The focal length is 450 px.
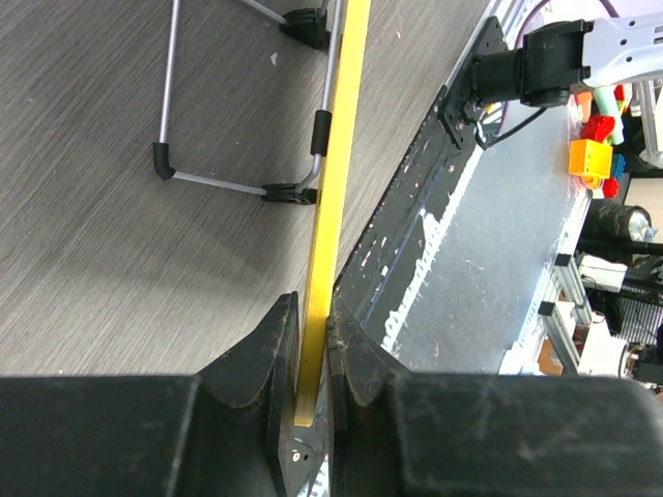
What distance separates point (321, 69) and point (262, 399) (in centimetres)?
39.9

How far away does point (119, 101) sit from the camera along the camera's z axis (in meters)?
0.29

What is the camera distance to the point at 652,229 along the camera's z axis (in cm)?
319.7

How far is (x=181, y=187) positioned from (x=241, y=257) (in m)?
0.08

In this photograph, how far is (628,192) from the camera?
12.319 ft

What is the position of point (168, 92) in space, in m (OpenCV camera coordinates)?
(-0.116, -0.111, 0.314)

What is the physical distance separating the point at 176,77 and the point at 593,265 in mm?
3939

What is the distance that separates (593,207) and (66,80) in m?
3.73

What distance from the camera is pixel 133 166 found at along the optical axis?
0.30 meters

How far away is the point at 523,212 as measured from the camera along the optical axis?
78.1 cm

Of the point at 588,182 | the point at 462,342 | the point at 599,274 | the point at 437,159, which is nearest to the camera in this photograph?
the point at 437,159

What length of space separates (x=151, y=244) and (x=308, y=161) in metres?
0.17

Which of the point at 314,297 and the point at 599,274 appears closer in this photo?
the point at 314,297

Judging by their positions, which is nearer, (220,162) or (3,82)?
(3,82)

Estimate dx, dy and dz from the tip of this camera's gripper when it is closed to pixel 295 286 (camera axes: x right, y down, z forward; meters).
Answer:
(-0.026, 0.017, 0.273)

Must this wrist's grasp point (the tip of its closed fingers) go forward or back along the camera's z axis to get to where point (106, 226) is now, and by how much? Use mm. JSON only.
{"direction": "forward", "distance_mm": 145}

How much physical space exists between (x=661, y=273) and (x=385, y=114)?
3577mm

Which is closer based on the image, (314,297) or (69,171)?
(314,297)

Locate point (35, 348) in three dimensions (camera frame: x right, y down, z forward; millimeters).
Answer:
(-185, 63, 270)

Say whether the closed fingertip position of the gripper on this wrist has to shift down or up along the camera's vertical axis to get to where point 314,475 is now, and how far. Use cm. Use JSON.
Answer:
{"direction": "down", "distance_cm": 21.5}

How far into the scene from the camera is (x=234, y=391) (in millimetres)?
71

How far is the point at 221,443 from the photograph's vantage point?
4.6 cm

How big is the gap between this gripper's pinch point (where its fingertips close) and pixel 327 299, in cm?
2.7

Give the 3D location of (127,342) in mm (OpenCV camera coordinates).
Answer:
(-145, 67, 313)

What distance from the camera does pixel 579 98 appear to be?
930 millimetres

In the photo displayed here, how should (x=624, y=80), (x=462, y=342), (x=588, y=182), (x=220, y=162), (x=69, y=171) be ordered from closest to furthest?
(x=69, y=171) → (x=220, y=162) → (x=624, y=80) → (x=462, y=342) → (x=588, y=182)

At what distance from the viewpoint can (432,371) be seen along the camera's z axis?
0.61 m
